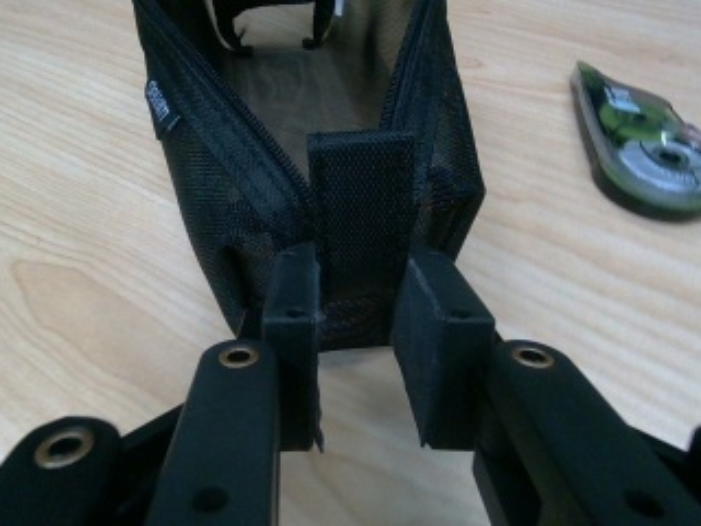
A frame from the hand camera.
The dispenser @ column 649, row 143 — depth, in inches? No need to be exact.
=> 8 inches
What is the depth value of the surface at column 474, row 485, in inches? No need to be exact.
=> 5 inches
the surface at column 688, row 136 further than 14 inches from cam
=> no
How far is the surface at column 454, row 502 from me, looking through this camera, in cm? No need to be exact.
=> 13 centimeters
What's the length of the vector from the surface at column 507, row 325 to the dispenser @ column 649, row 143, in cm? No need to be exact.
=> 11 centimeters
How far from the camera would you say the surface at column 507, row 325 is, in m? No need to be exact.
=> 0.16 meters
